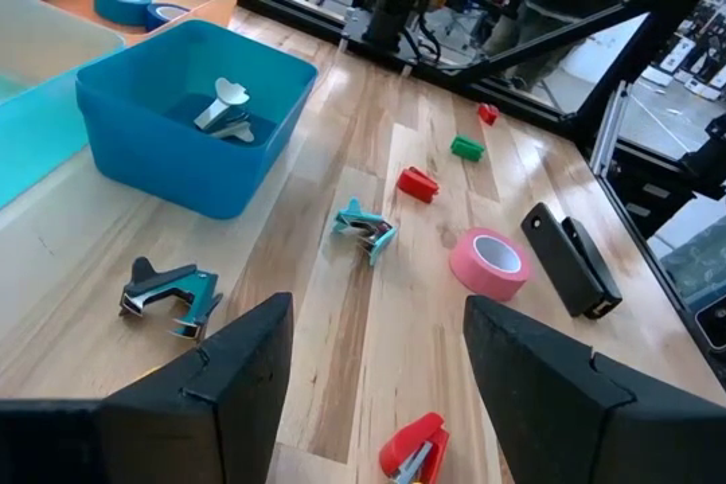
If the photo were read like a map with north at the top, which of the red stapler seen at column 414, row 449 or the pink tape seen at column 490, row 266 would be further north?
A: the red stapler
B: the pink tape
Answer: B: the pink tape
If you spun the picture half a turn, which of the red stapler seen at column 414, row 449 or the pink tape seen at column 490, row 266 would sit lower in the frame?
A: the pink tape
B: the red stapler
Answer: A: the pink tape
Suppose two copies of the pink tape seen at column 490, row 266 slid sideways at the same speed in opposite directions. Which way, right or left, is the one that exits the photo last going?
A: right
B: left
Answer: B: left
